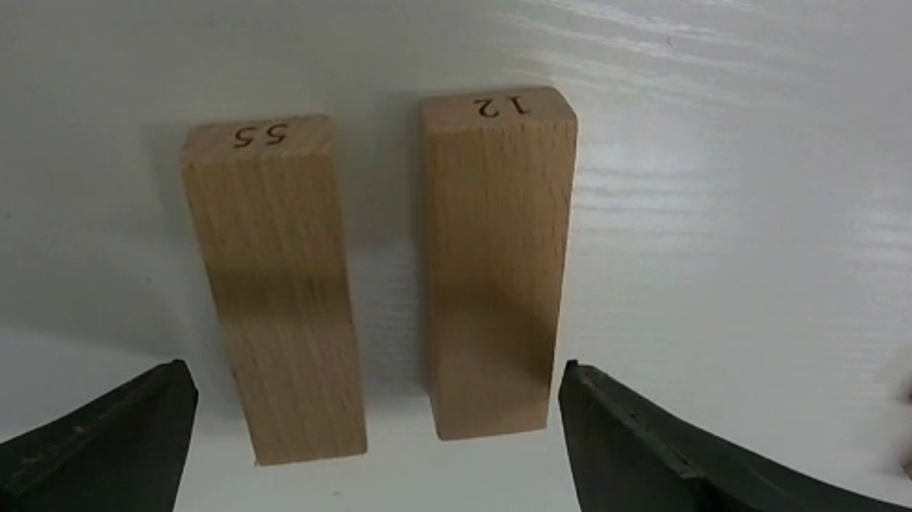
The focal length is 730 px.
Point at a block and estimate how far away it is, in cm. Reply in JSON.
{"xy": [260, 177], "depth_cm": 11.7}
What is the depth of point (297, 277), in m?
0.129
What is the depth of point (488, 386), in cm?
14.9
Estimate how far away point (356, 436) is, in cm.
15.6
